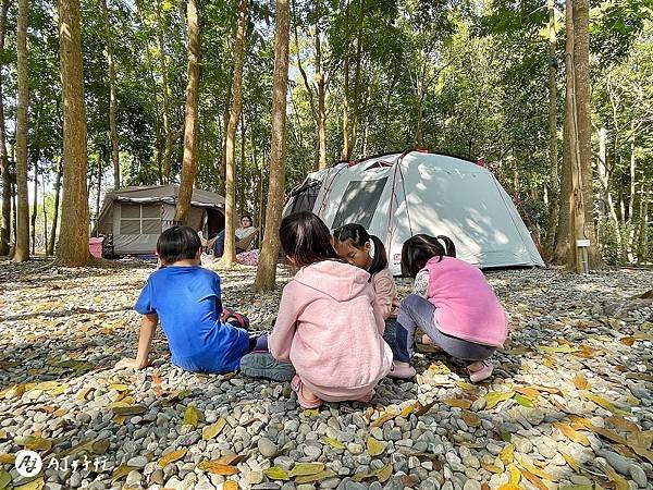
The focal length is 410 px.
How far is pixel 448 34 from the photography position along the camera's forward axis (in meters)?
13.1

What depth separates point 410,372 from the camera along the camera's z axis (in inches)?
90.1

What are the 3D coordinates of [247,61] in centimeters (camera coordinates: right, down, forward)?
(-251, -583, 1294)

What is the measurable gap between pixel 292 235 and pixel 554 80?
29.2ft

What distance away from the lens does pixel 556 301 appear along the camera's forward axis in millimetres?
4211

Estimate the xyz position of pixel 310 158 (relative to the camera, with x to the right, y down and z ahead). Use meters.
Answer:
(-0.76, -4.15, 19.53)

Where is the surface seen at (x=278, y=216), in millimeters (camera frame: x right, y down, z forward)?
(-538, -320, 4516)

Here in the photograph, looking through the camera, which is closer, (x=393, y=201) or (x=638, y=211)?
(x=393, y=201)

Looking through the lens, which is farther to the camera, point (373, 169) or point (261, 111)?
point (261, 111)

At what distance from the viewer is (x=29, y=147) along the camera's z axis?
1600cm

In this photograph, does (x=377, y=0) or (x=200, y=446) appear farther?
(x=377, y=0)

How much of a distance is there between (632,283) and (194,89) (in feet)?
23.7

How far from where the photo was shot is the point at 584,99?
19.4 ft

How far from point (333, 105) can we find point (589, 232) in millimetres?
14870

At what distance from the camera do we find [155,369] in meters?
2.43

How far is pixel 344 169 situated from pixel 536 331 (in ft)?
17.0

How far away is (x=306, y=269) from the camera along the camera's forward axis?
5.89 ft

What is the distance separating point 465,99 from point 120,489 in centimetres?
1577

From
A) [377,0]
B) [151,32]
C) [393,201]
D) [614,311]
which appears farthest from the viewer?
[151,32]

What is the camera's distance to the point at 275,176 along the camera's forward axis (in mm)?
4512

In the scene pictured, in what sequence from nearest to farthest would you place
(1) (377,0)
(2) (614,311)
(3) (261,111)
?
(2) (614,311), (1) (377,0), (3) (261,111)

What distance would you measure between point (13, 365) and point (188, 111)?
5498 millimetres

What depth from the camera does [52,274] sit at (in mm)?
6219
